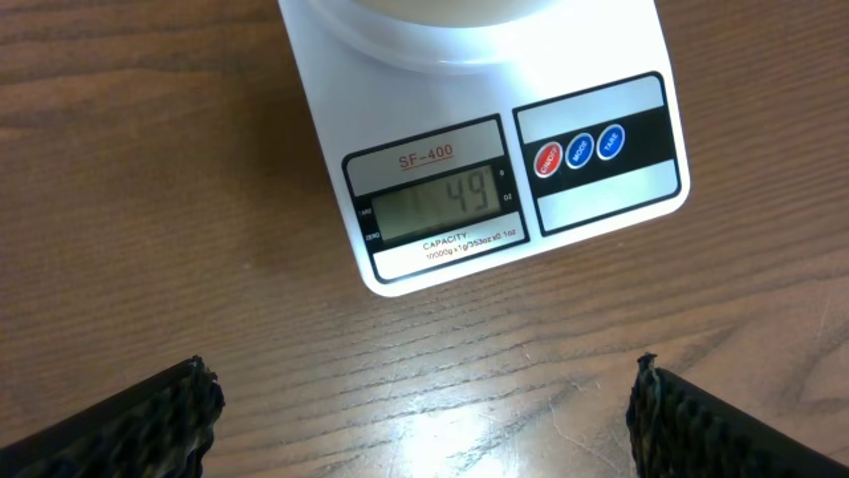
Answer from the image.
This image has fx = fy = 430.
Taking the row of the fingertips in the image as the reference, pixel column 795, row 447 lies below it.
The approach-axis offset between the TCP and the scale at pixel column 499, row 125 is 10.8 centimeters.
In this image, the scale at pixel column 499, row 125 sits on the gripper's right.
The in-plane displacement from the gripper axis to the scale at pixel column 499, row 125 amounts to 3.0 centimeters to the right and 3.7 centimeters up.
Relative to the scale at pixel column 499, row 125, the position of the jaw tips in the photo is lower.
